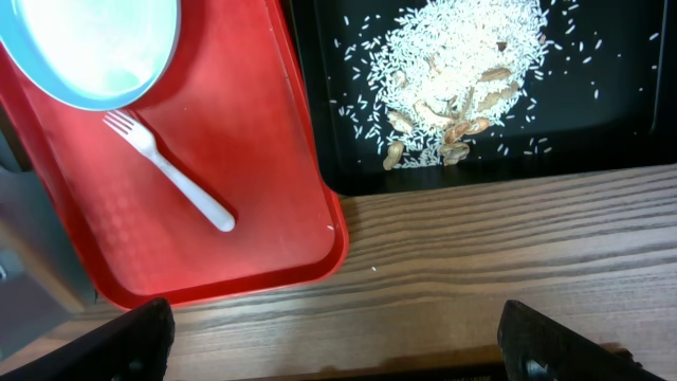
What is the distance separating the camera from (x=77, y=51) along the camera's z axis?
31.6cm

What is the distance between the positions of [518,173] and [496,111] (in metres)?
0.052

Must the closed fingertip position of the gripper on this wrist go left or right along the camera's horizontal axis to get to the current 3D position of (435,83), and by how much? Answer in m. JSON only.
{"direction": "right", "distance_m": 0.080}

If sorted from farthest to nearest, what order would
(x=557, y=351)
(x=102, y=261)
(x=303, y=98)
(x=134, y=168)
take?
(x=102, y=261)
(x=134, y=168)
(x=303, y=98)
(x=557, y=351)

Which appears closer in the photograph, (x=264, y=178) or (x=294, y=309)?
(x=264, y=178)

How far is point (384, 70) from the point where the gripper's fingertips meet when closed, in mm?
229

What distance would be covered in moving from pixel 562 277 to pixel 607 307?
0.049 meters

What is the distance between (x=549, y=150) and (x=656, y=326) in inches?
7.42

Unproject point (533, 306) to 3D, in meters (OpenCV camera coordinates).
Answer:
(0.183, 0.107, 0.313)

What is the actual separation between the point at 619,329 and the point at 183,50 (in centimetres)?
46.3

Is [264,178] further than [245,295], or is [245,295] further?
[245,295]

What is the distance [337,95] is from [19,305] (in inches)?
14.49

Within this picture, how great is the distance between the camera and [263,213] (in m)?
0.334

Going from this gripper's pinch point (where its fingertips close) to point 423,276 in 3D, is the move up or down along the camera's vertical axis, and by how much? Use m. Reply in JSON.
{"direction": "down", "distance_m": 0.047}

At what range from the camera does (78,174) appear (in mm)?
358

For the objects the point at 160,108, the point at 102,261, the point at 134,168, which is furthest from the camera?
the point at 102,261

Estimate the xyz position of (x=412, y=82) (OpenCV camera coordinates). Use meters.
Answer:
(0.062, -0.087, 0.277)

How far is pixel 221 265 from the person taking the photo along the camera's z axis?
359mm

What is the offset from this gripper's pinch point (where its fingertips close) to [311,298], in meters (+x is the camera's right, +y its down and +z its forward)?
(-0.024, 0.077, 0.257)

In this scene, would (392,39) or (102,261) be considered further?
(102,261)

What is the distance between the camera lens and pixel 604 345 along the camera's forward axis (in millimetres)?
312

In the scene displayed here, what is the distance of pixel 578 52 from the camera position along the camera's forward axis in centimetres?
25.3

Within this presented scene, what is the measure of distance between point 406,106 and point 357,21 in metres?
0.078

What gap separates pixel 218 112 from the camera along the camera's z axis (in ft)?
1.029

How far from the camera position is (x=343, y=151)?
0.995ft

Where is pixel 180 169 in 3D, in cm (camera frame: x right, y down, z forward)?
(-15.2, -1.9, 33.6)

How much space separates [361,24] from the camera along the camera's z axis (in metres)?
0.272
